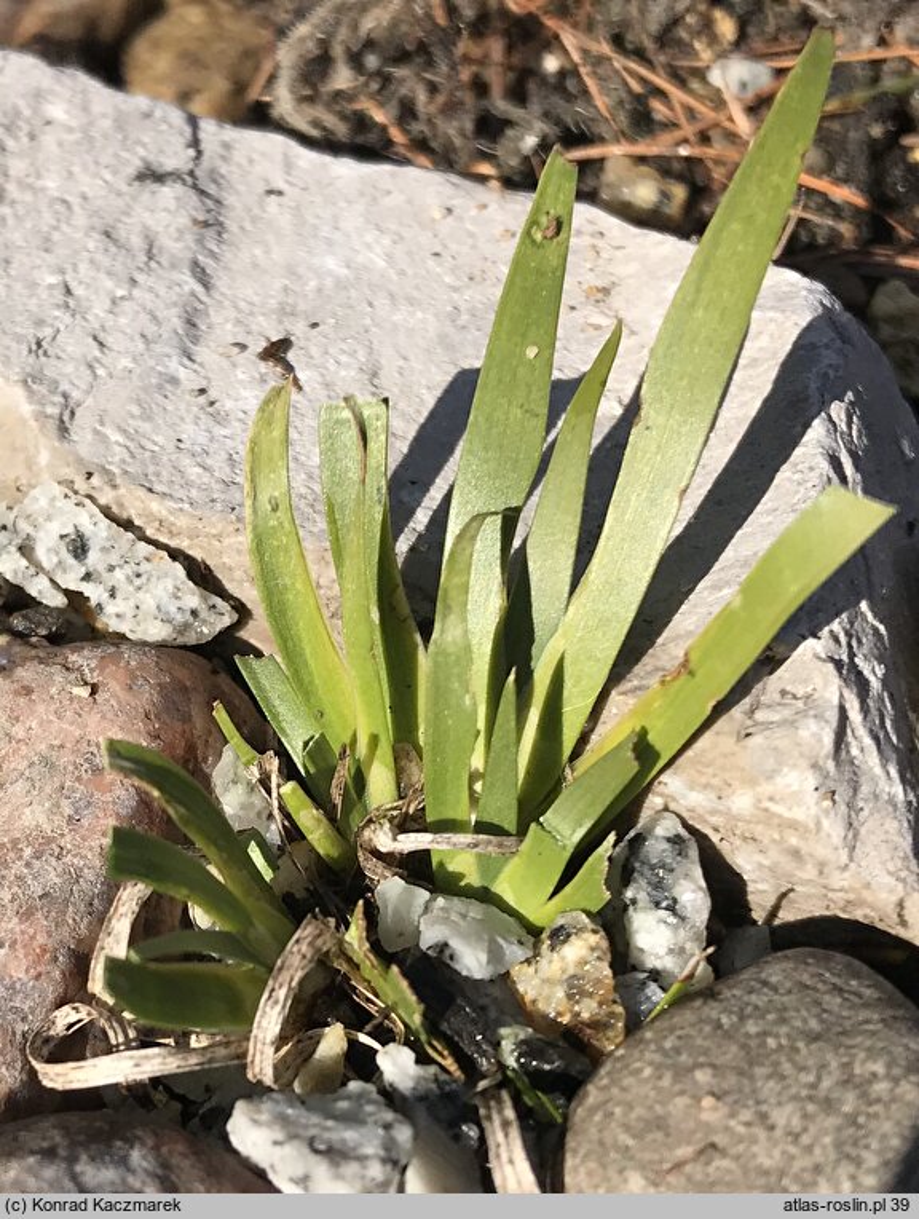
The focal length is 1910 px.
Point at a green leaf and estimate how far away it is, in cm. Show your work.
Pixel: (674, 414)
Opposite edges: (527, 803), (820, 31)
Size in the image = √((820 - 527)² + (803 - 31)²) = 826 px
Real size ≈ 10.2 cm
Depth = focal length × real size / size in the image = 1910 × 10.2 / 826 = 23.6 cm
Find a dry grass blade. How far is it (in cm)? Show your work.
Pixel: (120, 1055)
Opposite edges: (26, 1047), (244, 1058)
Size in the image = √((244 - 26)² + (1058 - 1047)²) = 218 px
Real size ≈ 2.7 cm
Depth = focal length × real size / size in the image = 1910 × 2.7 / 218 = 23.7 cm
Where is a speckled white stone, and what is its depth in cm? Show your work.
Pixel: (110, 572)
Opposite edges: (15, 512), (216, 634)
Size in the image = √((216 - 15)² + (634 - 512)²) = 235 px
Real size ≈ 3.4 cm
Depth = focal length × real size / size in the image = 1910 × 3.4 / 235 = 27.6 cm
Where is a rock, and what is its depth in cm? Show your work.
Pixel: (324, 1141)
Opposite edges: (227, 1130), (410, 1151)
Size in the image = √((410 - 227)² + (1151 - 1130)²) = 184 px
Real size ≈ 2.2 cm
Depth = focal length × real size / size in the image = 1910 × 2.2 / 184 = 22.8 cm
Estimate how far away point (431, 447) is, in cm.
28.8
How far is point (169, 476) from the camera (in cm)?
28.0
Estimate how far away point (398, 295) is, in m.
0.311
